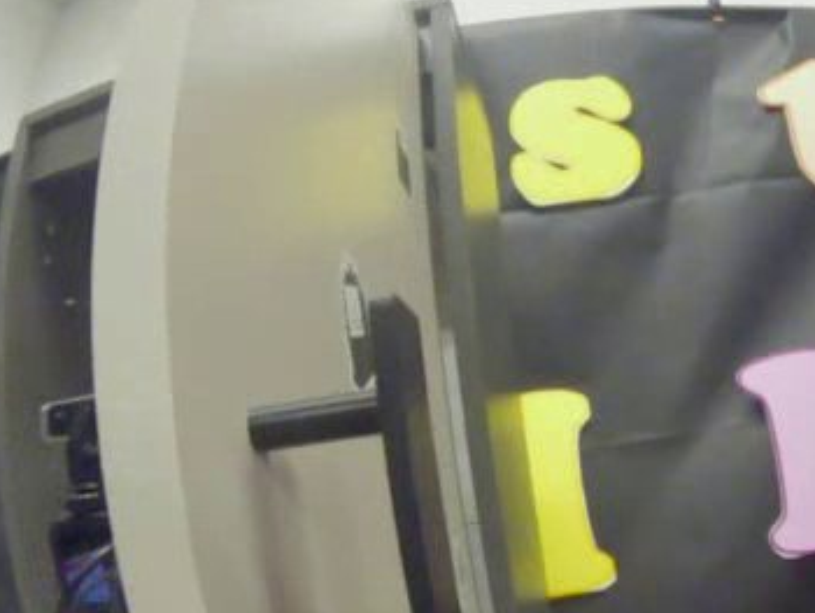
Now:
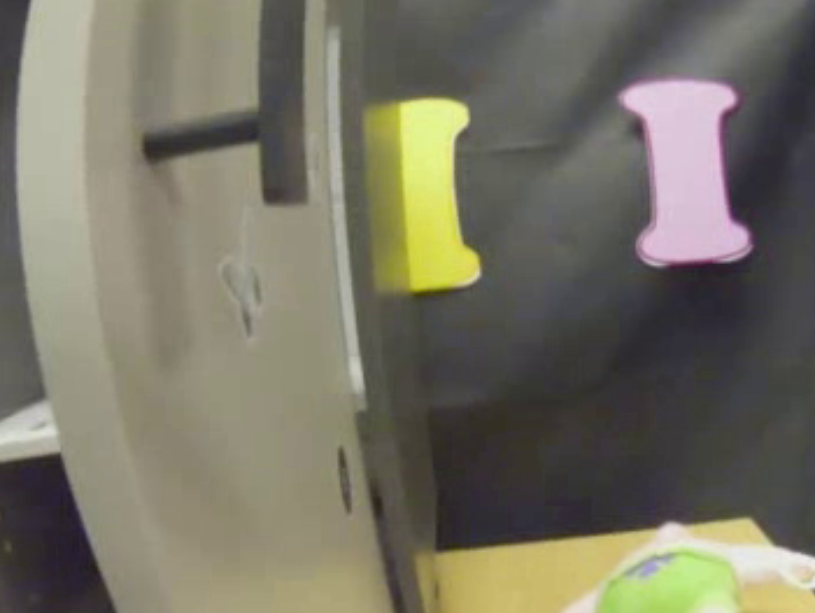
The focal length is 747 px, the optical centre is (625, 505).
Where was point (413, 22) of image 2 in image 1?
[522, 298]
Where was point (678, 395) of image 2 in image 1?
out of view
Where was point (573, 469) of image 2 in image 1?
out of view
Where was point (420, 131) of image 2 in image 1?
[543, 426]
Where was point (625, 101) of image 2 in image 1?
[743, 380]
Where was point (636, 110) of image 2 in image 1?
[755, 390]
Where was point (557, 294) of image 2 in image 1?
[694, 593]
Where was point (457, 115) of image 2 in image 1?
[578, 406]
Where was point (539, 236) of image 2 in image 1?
[671, 535]
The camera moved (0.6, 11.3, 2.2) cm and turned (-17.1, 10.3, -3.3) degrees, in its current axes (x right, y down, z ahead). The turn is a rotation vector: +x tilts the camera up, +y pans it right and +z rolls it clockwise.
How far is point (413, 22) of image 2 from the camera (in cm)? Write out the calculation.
In image 1: (522, 298)
Lens distortion: too large to triangulate
Depth by eye ≈ 64.2 cm
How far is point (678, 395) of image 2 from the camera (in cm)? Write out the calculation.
In image 1: out of view, so can't triangulate
Depth by eye ≈ 80.7 cm
